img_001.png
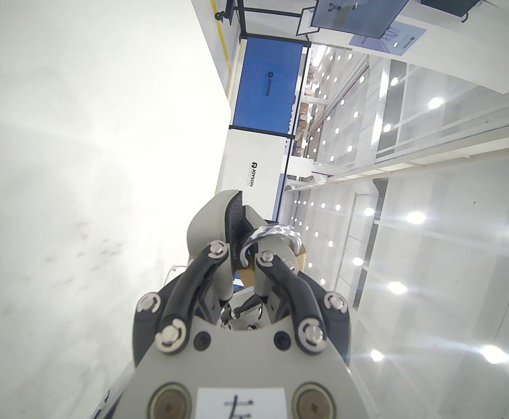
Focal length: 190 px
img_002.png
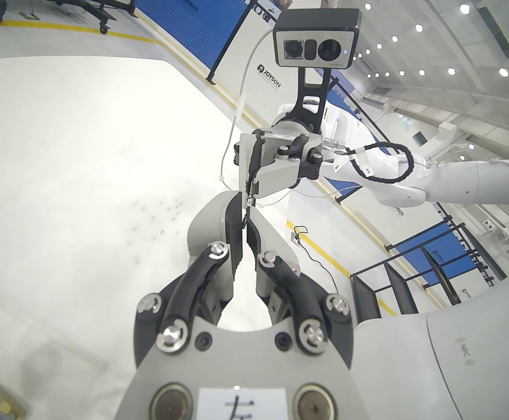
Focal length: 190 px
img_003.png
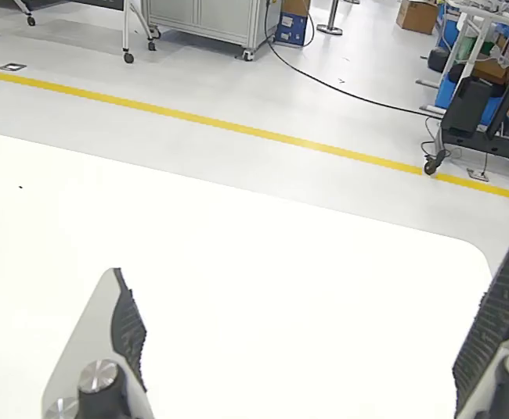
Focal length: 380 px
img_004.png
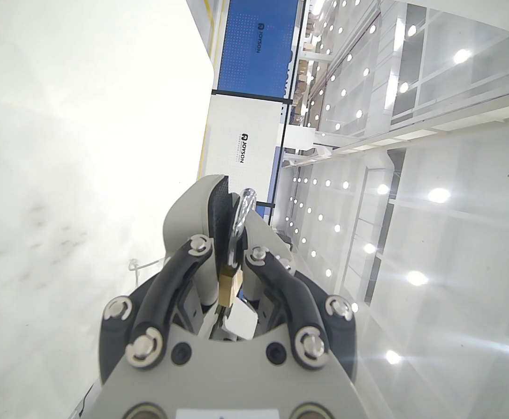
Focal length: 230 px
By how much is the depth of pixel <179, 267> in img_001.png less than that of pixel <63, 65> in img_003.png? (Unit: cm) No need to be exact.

218

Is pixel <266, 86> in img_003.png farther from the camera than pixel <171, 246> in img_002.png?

Yep

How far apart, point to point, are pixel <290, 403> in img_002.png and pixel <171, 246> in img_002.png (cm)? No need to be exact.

24

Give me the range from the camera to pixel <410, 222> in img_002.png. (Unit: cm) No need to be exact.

343

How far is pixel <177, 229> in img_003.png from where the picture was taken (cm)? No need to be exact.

44

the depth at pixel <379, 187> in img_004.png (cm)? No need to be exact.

578

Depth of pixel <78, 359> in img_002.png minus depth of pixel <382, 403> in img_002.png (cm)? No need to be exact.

-12

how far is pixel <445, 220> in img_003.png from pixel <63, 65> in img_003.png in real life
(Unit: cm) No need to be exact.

260

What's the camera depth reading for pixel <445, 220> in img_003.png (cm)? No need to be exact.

176

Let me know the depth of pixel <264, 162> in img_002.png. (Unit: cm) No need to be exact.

19

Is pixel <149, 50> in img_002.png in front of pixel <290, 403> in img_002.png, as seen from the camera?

Nope

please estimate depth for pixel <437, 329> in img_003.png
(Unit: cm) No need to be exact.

37

